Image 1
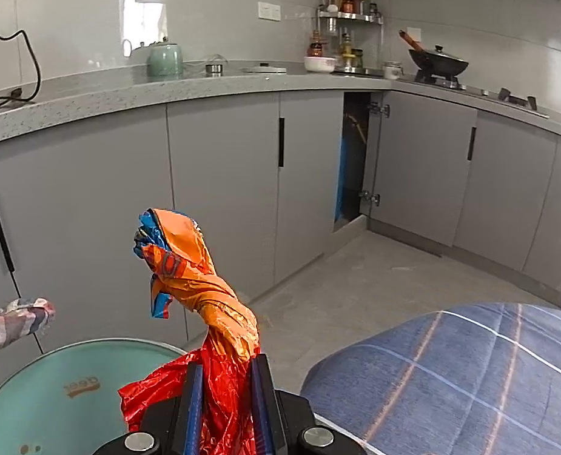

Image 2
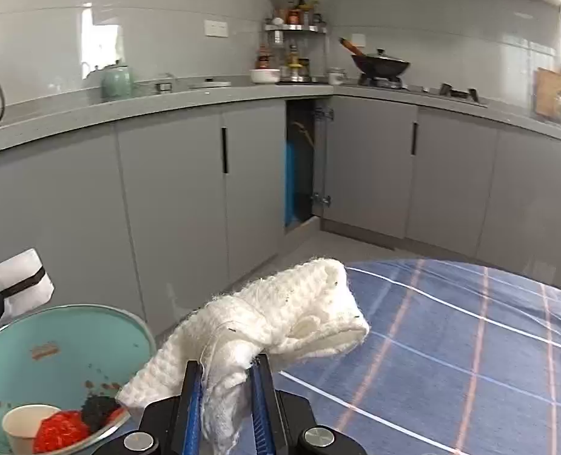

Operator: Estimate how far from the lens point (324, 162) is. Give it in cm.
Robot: Around 189.4 cm
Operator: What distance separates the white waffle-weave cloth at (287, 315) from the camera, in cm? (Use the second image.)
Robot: Around 11.8 cm
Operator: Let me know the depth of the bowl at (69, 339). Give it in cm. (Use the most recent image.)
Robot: Around 37.6 cm
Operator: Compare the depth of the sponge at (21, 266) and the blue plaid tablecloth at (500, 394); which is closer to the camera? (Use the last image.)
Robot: The sponge
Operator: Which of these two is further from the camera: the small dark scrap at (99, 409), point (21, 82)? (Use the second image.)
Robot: Point (21, 82)
